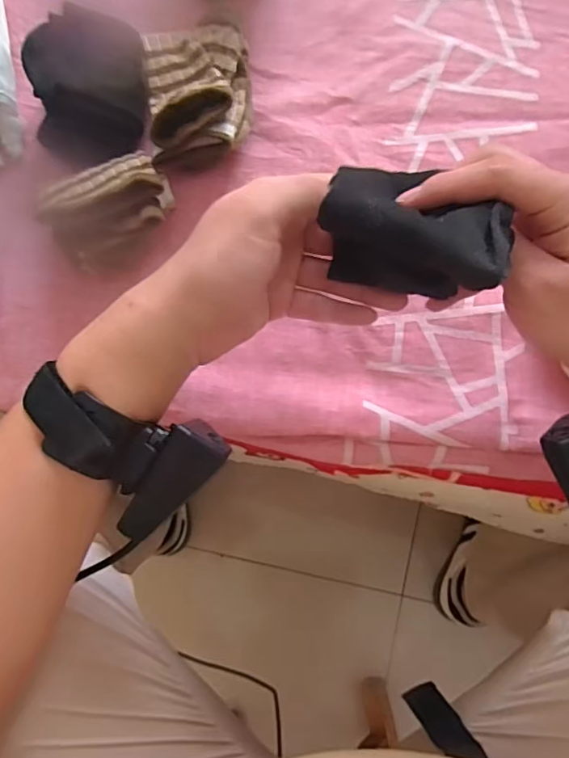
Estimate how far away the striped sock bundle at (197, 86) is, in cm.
39.7
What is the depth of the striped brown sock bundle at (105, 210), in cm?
38.2
